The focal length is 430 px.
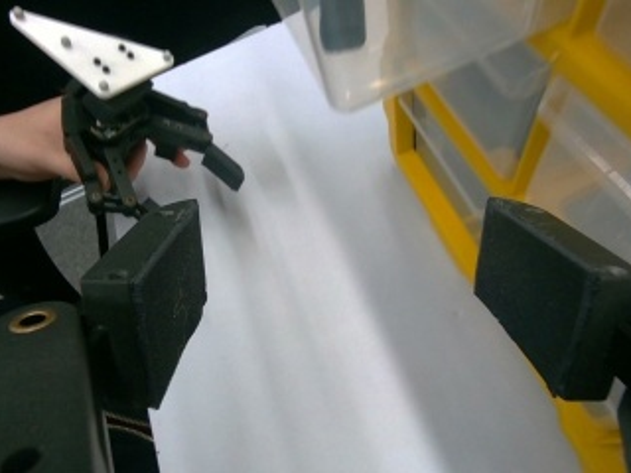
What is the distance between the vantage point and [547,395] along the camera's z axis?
0.918 ft

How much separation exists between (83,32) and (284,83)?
0.23 metres

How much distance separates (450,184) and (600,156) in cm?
17.6

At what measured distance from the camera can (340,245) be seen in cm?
36.3

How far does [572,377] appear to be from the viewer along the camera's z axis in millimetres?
77

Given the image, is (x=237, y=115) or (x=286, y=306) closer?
(x=286, y=306)

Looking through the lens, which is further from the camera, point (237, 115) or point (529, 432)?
point (237, 115)

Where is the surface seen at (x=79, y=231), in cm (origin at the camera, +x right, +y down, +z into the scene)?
(-72.6, -1.5, 130.4)

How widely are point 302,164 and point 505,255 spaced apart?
32.9 cm

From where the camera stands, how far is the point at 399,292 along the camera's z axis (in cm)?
33.3

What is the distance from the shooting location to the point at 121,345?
0.07 metres

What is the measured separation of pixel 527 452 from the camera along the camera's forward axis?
0.27m

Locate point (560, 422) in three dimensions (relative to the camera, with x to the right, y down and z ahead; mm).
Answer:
(153, 117, 267)

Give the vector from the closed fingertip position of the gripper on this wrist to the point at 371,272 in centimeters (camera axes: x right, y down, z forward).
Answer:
(3.8, 2.1, 23.3)

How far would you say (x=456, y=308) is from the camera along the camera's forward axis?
12.53 inches

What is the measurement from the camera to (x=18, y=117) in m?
0.34

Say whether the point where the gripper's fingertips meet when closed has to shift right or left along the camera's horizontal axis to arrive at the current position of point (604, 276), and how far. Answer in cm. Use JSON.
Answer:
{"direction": "right", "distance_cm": 4.0}

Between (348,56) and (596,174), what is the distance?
92mm

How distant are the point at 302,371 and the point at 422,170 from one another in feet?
0.61

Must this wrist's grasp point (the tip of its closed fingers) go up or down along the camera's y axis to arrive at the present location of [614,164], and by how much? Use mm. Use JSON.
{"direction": "up", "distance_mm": 32}

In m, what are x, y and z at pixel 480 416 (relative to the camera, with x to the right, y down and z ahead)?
(0.109, 0.119, 0.282)

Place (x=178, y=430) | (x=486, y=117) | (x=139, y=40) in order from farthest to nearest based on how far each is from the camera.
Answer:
(x=139, y=40) > (x=178, y=430) > (x=486, y=117)

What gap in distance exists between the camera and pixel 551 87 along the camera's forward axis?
15.1cm

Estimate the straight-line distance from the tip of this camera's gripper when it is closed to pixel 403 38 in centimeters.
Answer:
7.2

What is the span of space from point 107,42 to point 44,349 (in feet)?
0.90

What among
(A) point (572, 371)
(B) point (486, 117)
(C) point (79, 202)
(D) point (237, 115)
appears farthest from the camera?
(C) point (79, 202)

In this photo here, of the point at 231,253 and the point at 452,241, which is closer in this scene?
the point at 452,241
